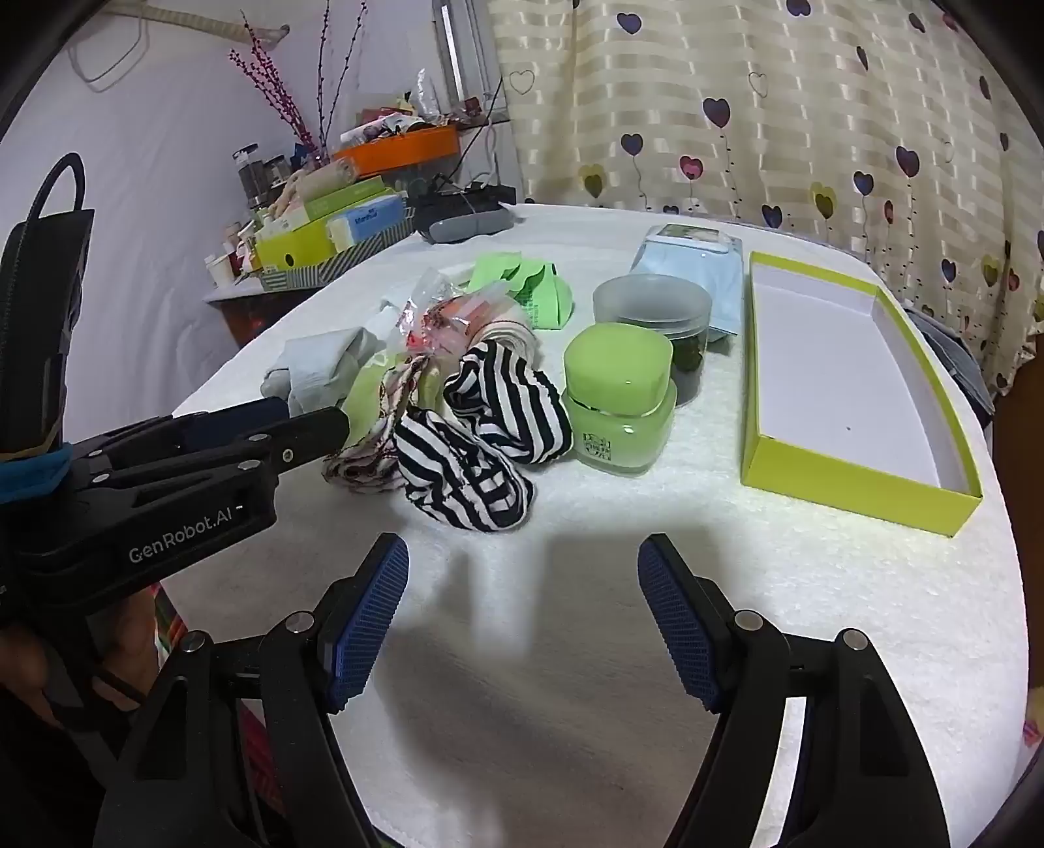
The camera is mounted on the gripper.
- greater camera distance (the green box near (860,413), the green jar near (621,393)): the green box
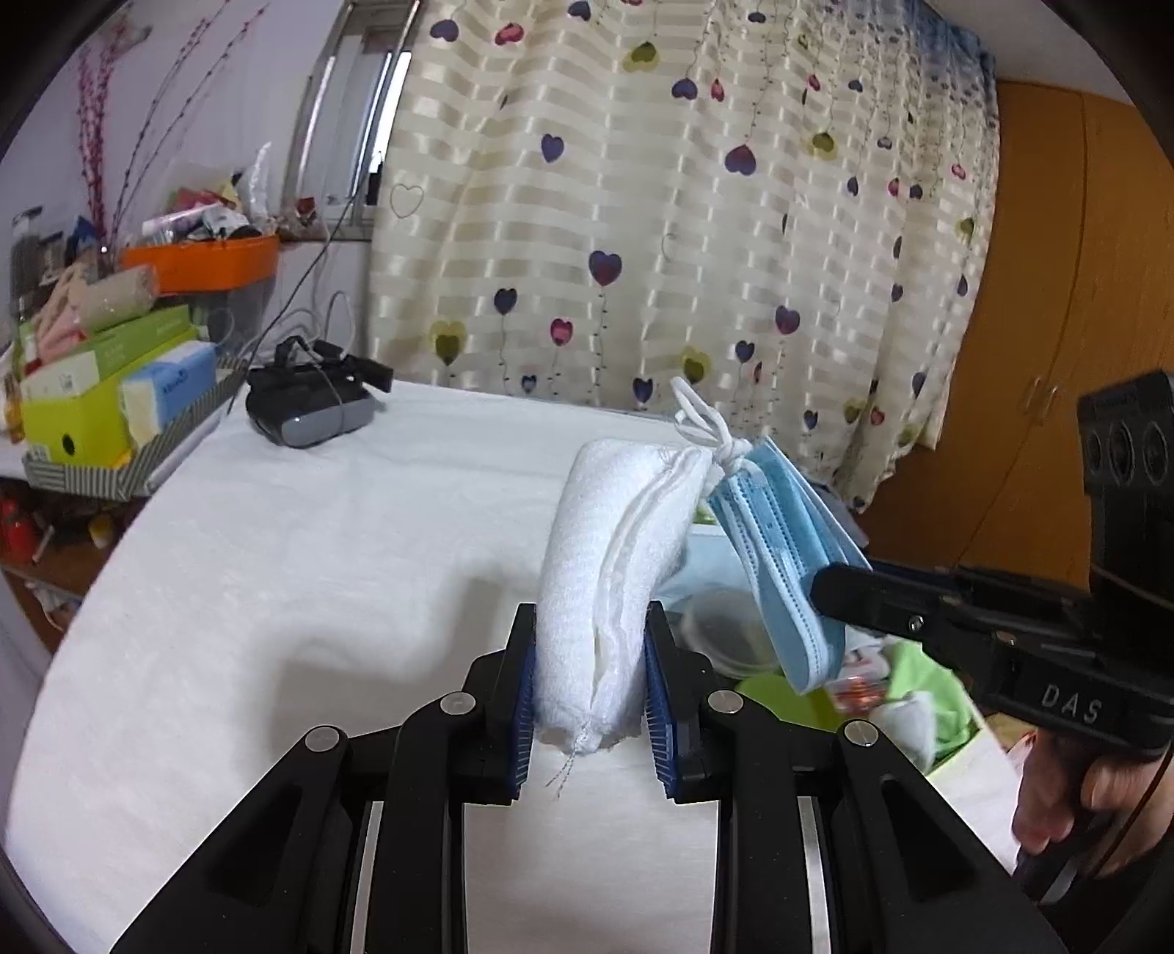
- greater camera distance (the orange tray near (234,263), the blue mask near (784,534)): the orange tray
